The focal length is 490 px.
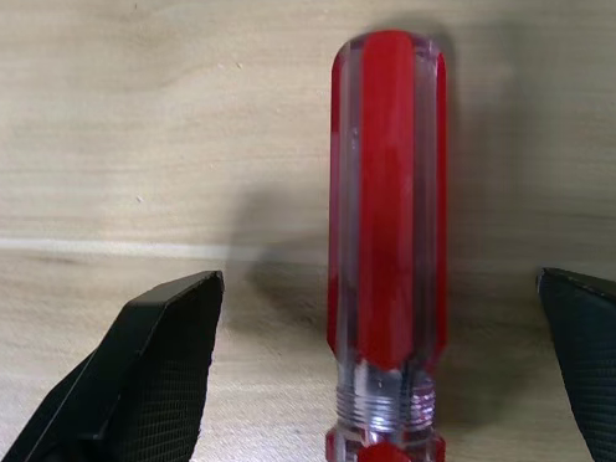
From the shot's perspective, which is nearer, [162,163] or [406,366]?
[406,366]

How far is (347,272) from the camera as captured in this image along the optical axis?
3.49 inches

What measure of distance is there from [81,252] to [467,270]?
8.9cm

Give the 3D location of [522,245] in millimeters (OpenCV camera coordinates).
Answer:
(45, 3, 101)

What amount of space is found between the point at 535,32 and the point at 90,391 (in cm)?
10.8

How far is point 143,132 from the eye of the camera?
0.118 m

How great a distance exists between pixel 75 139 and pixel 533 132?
0.347 feet

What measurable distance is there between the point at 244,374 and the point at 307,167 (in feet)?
0.156

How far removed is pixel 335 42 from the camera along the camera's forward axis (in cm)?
11.1

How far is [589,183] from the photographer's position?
10.0 cm

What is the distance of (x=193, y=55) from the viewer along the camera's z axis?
11.8 cm

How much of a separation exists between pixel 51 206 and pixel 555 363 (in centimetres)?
11.9

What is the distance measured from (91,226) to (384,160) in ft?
0.237

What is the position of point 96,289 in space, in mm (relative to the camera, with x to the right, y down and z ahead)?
(-49, 14, 117)

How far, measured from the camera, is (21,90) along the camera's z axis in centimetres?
12.5

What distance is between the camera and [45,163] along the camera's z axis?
12.2 cm

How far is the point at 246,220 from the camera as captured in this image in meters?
0.111

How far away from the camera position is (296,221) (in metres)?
0.109

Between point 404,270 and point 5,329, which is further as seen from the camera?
point 5,329

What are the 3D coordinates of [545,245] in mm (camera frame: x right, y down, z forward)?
(50, 3, 100)
